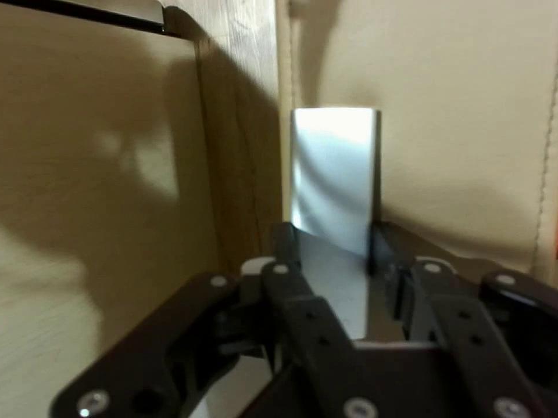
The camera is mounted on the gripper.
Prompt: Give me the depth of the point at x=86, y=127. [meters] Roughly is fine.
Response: That's 0.63 m.

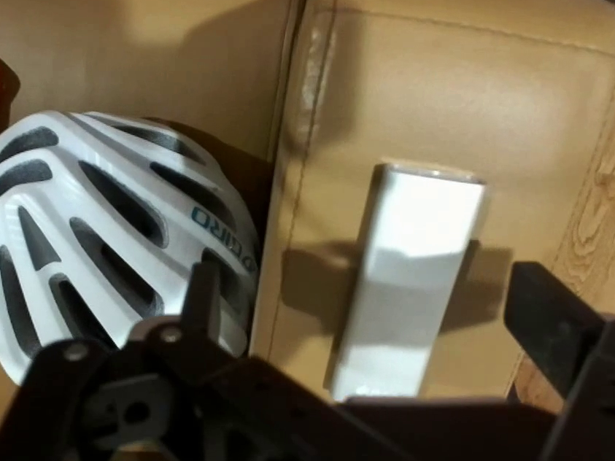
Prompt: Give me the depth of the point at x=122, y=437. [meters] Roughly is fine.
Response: That's 0.11 m.

